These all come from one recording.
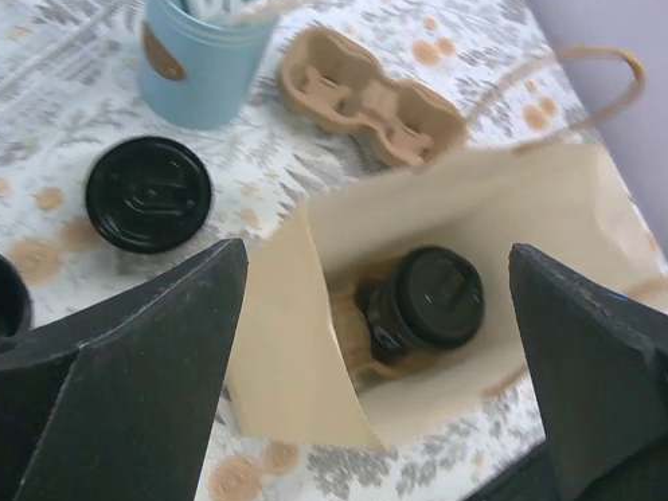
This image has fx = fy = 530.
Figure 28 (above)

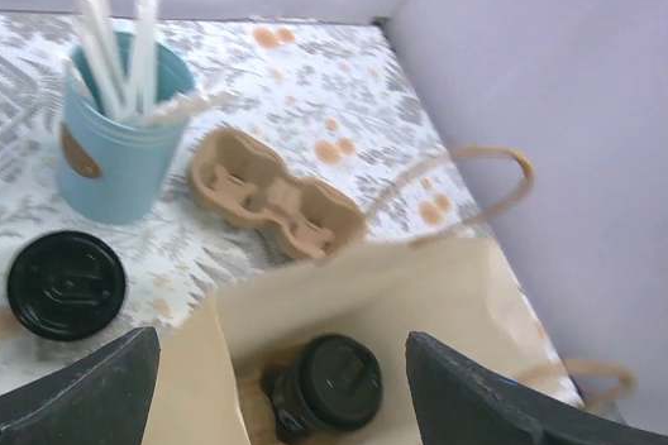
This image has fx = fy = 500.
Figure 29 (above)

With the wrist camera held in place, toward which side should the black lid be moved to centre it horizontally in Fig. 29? right
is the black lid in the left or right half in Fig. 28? left
